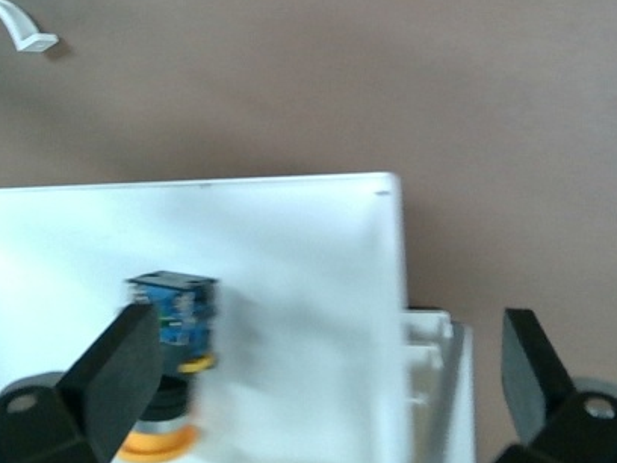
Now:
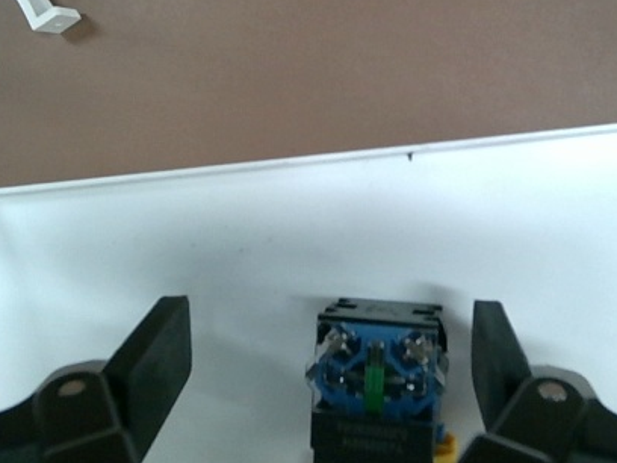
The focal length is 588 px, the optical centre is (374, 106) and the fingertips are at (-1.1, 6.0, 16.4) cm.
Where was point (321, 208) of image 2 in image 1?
[152, 215]
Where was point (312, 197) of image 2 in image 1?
[147, 208]
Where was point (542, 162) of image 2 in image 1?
[276, 196]
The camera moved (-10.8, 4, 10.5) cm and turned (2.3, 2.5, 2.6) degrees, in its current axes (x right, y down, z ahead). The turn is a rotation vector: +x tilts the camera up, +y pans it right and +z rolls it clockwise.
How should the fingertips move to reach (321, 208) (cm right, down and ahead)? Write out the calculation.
Match in image 1: (152, 215)
Lens distortion: small
With the camera's turn undone = (152, 215) rotated by (-2.3, -2.5, -2.6) degrees = (126, 253)
Shift in x = 126 - 321 = -195 px
Pixels from centre = 126 - 374 = -248 px
Depth = (focal length · move right - pixels from centre · move ahead) / shift = (588 · (-10.8) - (-248) · 10.5) / (-195) = (-6350.4 - (-2604)) / (-195) = -3746.4 / (-195) = 19.2 cm
Right of the camera = (x - centre x) · depth / focal length = (321 - 374) · 19.2 / 588 = -1.7 cm
Down from the camera = (y - centre y) · depth / focal length = (208 - 106) · 19.2 / 588 = 3.3 cm
From the fingertips = (right, down, depth) - fingertips = (-1.7, 3.3, 19.2) - (-1.1, 6.0, 16.4) = (-0.6, -2.7, 2.8) cm
If I closed now, would that point be between the fingertips? no
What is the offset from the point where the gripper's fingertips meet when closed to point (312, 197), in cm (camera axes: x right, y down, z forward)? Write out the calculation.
Match in image 1: (147, 208)
Lens distortion: small
With the camera's turn undone = (147, 208) rotated by (-2.3, -2.5, -2.6) degrees = (121, 246)
Shift in x = 121 - 312 = -191 px
Pixels from centre = 121 - 374 = -253 px
Depth = (focal length · move right - pixels from centre · move ahead) / shift = (588 · (-10.8) - (-253) · 10.5) / (-191) = (-6350.4 - (-2656.5)) / (-191) = -3693.9 / (-191) = 19.3 cm
Right of the camera = (x - centre x) · depth / focal length = (312 - 374) · 19.3 / 588 = -2.0 cm
Down from the camera = (y - centre y) · depth / focal length = (197 - 106) · 19.3 / 588 = 3.0 cm
From the fingertips = (right, down, depth) - fingertips = (-2.0, 3.0, 19.3) - (-1.1, 6.0, 16.4) = (-0.9, -3.0, 2.9) cm
If I closed now, would that point be between the fingertips? no
